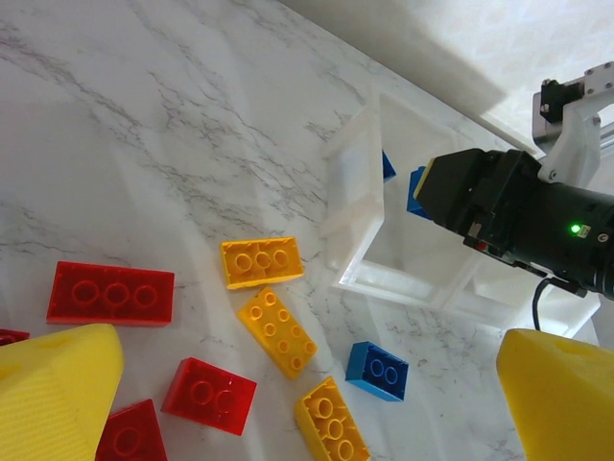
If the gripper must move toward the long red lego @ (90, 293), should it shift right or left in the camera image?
Left.
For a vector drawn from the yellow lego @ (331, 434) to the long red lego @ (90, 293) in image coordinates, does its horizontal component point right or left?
Left.
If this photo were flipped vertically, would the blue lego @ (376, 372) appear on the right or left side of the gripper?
Right.
